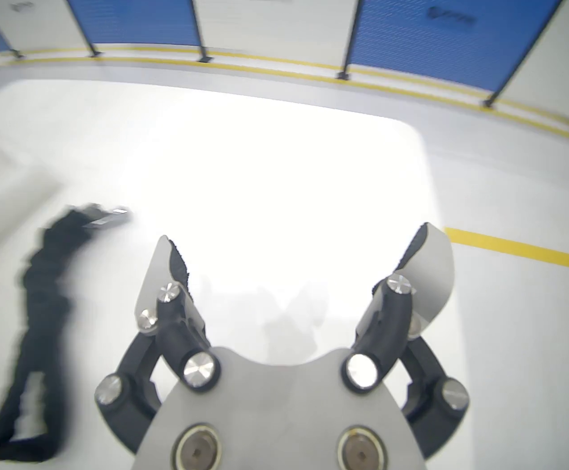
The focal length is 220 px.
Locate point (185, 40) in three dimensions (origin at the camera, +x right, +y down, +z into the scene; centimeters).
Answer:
(-107.2, -210.2, 210.4)

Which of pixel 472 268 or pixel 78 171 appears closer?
pixel 78 171

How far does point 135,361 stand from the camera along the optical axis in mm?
78

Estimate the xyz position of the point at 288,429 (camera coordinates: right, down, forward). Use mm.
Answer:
(1, 44, 48)

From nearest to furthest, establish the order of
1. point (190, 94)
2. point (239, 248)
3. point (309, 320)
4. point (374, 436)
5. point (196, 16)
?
point (374, 436), point (309, 320), point (239, 248), point (190, 94), point (196, 16)

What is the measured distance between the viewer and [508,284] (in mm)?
1079

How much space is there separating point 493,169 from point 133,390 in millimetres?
2204

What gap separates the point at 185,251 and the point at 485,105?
2.987m

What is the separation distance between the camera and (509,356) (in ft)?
2.953

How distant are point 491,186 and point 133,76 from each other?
337.3cm

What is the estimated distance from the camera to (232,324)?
215mm

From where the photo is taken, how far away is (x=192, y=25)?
196.5cm

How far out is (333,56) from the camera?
199.7 centimetres

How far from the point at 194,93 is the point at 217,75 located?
217.2 cm

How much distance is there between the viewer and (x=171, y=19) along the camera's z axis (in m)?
1.931

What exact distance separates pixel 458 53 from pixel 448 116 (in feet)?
2.024

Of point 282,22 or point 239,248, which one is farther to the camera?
point 282,22

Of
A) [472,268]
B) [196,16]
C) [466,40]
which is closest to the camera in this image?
[472,268]

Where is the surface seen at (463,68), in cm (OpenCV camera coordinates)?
(170.5, -157.7, 182.4)

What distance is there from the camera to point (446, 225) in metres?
1.256

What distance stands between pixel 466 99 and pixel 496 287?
1.958 m

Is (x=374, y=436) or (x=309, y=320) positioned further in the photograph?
(x=309, y=320)

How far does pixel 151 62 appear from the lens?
2.183 m
